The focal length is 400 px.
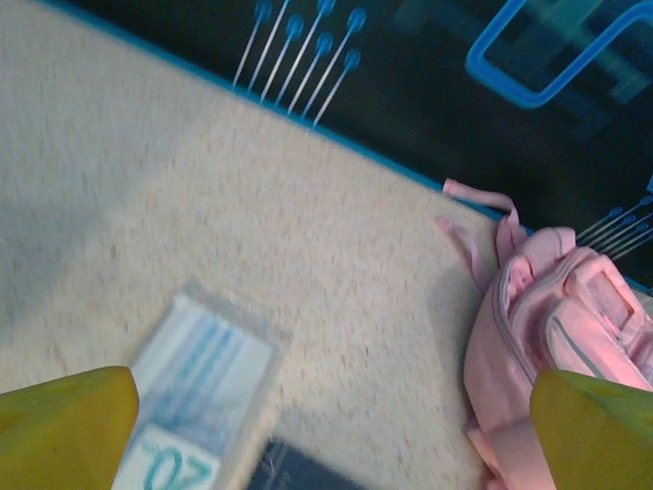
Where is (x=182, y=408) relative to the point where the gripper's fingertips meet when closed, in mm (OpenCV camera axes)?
(-87, 64, 142)

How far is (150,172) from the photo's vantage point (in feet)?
1.09

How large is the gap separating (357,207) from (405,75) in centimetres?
17.5

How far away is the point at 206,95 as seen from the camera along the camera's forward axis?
428 mm

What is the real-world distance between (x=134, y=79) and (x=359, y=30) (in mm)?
242

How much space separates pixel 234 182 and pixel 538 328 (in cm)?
32.4

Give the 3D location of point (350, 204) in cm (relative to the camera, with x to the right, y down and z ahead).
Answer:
(2.7, -4.4, 44.2)

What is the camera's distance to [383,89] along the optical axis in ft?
1.59

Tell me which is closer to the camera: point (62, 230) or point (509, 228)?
point (62, 230)

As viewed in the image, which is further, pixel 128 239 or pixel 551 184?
pixel 551 184

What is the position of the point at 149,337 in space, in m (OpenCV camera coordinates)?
(-0.114, 0.060, 0.254)

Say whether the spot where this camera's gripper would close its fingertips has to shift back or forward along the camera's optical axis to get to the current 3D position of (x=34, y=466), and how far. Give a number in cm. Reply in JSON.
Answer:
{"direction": "back", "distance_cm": 3.0}

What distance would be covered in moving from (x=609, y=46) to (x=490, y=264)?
0.926ft

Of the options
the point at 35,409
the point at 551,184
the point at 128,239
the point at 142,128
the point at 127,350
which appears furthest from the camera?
the point at 551,184

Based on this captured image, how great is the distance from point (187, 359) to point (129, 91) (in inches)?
10.54

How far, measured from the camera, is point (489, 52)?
1.486ft

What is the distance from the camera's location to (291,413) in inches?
10.74

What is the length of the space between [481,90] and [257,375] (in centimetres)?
42.6

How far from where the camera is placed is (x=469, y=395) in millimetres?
346

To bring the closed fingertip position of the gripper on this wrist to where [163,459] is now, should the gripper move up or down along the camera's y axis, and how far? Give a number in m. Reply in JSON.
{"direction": "down", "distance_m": 0.082}

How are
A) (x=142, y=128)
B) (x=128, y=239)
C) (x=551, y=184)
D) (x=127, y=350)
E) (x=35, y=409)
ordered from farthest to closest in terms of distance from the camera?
1. (x=551, y=184)
2. (x=142, y=128)
3. (x=128, y=239)
4. (x=127, y=350)
5. (x=35, y=409)

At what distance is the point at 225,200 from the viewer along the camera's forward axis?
355 mm

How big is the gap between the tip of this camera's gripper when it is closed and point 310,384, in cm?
21.2

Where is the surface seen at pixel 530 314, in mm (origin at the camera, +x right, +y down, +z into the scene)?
(202, 70, 392)

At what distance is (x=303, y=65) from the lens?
0.46 meters

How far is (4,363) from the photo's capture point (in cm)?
21.0
